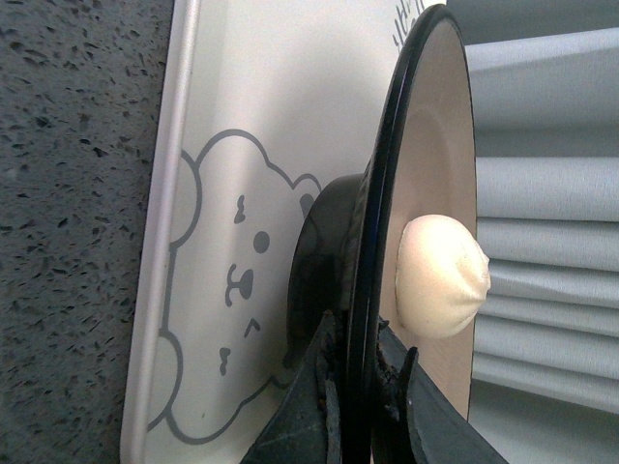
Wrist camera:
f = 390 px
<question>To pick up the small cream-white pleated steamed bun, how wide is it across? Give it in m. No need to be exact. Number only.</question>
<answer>0.04</answer>
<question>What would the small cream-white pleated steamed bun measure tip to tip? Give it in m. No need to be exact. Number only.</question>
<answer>0.06</answer>
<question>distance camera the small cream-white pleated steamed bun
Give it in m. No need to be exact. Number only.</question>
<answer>0.16</answer>
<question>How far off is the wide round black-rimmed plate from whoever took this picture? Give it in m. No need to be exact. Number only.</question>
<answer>0.08</answer>
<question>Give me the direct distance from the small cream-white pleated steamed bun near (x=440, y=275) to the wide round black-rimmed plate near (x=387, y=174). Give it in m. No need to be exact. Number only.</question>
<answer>0.10</answer>
